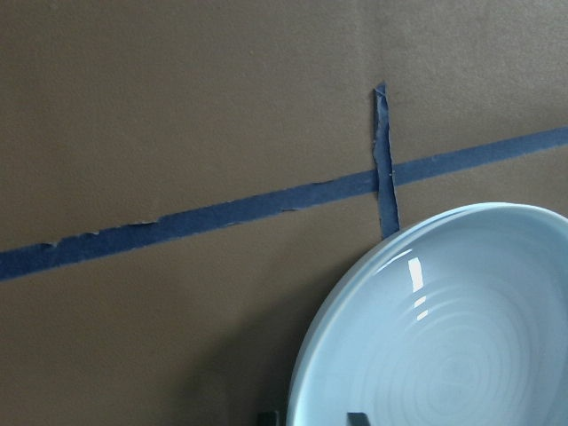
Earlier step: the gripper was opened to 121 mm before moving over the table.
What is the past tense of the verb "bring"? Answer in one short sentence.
The past tense of "bring" is "brought".
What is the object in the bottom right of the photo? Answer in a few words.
A pale, shiny round dish
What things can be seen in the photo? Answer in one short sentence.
There is a pale, round dish on a brown surface marked with strips of dark blue tape, and the gripper's tips just show at the bottom edge.
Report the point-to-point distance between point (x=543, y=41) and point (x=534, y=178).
67 mm
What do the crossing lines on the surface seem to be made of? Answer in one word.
Tape
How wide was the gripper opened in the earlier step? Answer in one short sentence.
The gripper was opened to 121 mm.
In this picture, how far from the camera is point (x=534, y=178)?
214 mm
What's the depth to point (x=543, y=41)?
204 mm
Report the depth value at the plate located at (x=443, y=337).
190 mm
